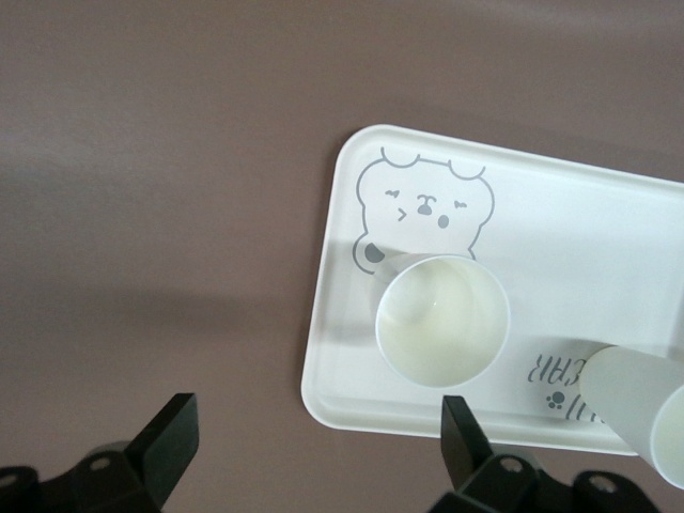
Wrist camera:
In camera coordinates, pixel column 125, row 190 has a depth of 27.9 cm.
The camera sees pixel column 492, row 227 at a depth of 30.8 cm.
Pixel column 592, row 135 has a depth from the camera of 30.9 cm.
Comparing pixel column 164, row 497 with pixel column 481, row 17, the object at greater depth is pixel column 481, row 17.
Pixel column 669, row 431 is at a depth of 27.1 cm.
Pixel column 232, row 161 appears at a camera distance of 28.4 cm.
